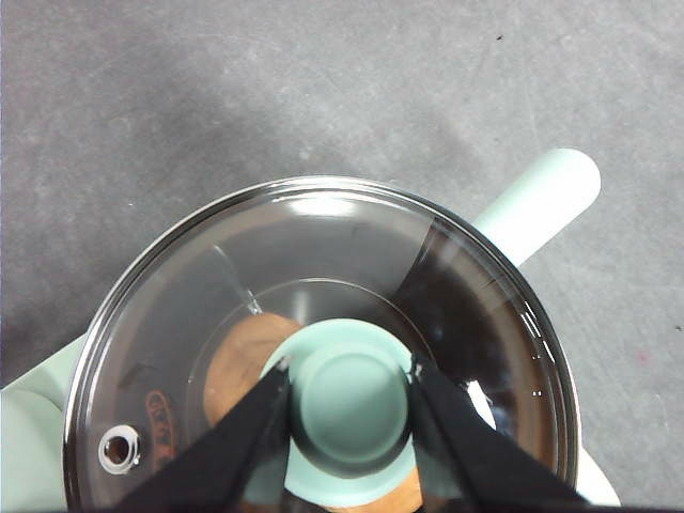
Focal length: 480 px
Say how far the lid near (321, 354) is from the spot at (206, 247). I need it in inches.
Roughly 3 in.
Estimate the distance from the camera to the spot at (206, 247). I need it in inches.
Estimated at 7 in.
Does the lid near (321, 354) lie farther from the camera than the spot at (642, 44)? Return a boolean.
false
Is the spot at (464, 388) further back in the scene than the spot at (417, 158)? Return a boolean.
false
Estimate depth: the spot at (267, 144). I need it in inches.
Looks like 13 in.
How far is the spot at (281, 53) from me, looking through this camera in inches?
That's 14 in.
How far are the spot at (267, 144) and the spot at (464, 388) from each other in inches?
9 in
